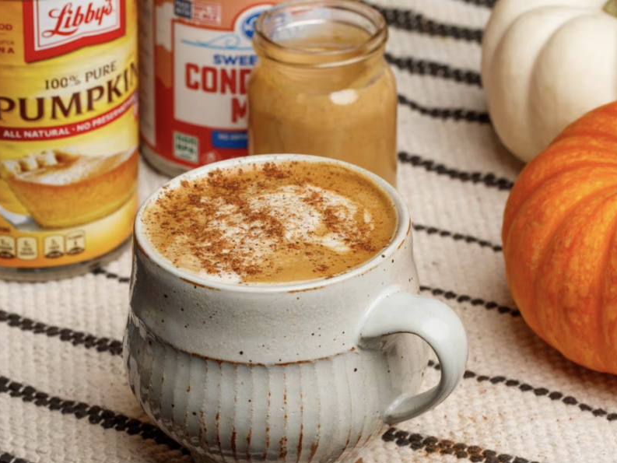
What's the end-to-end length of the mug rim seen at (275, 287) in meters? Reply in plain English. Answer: The real-world length of the mug rim seen at (275, 287) comes to approximately 0.089 meters.
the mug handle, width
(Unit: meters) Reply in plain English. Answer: The true width of the mug handle is 0.032 meters.
